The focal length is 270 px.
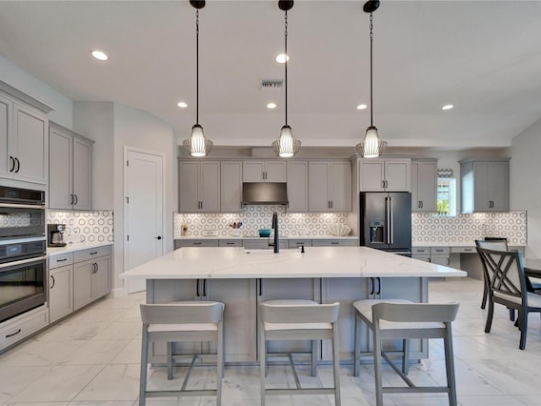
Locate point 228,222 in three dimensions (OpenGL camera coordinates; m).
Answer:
(-0.88, -0.40, -5.54)

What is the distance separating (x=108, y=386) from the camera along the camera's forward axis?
78.0 inches

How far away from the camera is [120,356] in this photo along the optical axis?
240 cm

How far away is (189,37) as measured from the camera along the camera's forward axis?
261 centimetres

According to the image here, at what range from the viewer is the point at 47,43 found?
2.69m

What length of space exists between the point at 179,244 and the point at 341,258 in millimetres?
3514

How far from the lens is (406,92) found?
12.9ft

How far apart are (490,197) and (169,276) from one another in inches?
247

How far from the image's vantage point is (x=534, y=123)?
5.10m

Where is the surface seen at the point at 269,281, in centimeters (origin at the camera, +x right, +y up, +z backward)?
(-1, -64, -217)

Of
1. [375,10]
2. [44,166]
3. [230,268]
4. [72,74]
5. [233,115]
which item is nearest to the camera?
[230,268]

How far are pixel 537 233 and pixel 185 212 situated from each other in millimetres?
6586

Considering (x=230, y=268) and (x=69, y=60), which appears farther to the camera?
(x=69, y=60)

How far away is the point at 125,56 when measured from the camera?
2916 mm

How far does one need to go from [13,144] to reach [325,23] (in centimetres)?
305

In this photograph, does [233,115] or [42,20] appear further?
[233,115]

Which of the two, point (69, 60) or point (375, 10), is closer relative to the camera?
point (375, 10)

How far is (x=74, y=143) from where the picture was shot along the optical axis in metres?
3.70

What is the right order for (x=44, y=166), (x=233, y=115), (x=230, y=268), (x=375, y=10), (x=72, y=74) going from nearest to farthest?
(x=230, y=268) → (x=375, y=10) → (x=44, y=166) → (x=72, y=74) → (x=233, y=115)

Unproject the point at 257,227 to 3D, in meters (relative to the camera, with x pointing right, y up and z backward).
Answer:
(-0.27, -0.50, -5.55)

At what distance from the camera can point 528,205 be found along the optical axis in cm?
517

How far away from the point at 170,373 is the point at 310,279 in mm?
1294

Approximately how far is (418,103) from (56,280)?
217 inches
